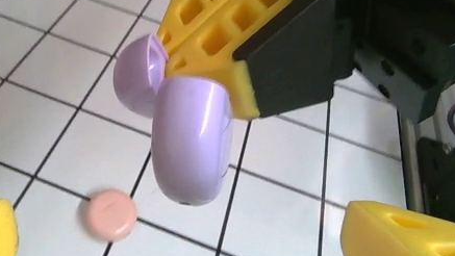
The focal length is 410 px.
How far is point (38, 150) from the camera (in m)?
0.444
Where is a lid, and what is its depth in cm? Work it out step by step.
Position in the image: (140, 77)
Edges: (128, 108), (150, 33)
Size in the image = √((150 − 128)² + (108 − 33)²) = 78 px
True size ≈ 2.5 cm
Distance = focal length × true size ÷ size in the image = 410 × 2.5 ÷ 78 = 13.1 cm
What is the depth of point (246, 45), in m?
0.131
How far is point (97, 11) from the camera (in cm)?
61.9
